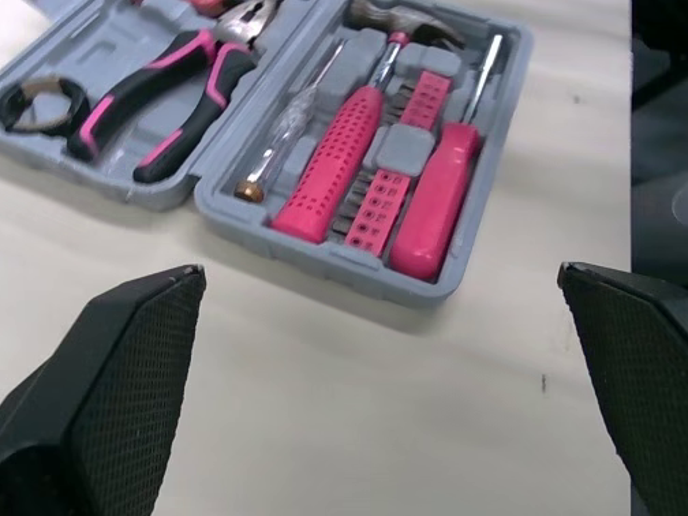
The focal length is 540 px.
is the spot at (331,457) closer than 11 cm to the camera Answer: no
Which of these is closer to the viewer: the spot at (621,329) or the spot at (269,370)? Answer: the spot at (621,329)
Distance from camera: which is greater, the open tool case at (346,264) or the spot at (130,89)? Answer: the spot at (130,89)
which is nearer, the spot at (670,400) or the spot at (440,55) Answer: the spot at (670,400)
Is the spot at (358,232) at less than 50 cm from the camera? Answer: yes
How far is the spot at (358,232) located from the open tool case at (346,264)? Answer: about 1.8 cm
